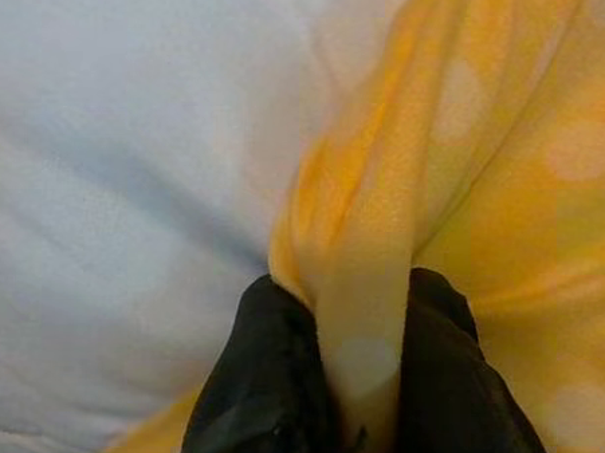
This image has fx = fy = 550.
Prompt: I want the one farther from the camera, point 180,267 or point 301,264.
(a) point 301,264
(b) point 180,267
Response: (b) point 180,267

Prompt: depth of point 34,157
(a) 161 mm
(b) 93 mm
Response: (b) 93 mm

Prompt: How distant is point 180,267 from point 34,157?
(a) 31 mm
(b) 57 mm
Response: (a) 31 mm

Prompt: Give me the depth of point 564,430.
(a) 154 mm
(b) 91 mm
(c) 260 mm
(d) 54 mm
Response: (b) 91 mm

Prompt: I want to know how far point 455,299 is from the camera.
(a) 39 mm
(b) 77 mm
Response: (b) 77 mm

Prompt: Would you say point 122,184 lies more than 200 mm from where the camera is?
(a) Yes
(b) No
Response: (b) No

Prompt: Please compute the straight-line distance between point 12,244 and point 455,299.
(a) 738 mm
(b) 346 mm
(c) 162 mm
(d) 76 mm
Response: (d) 76 mm

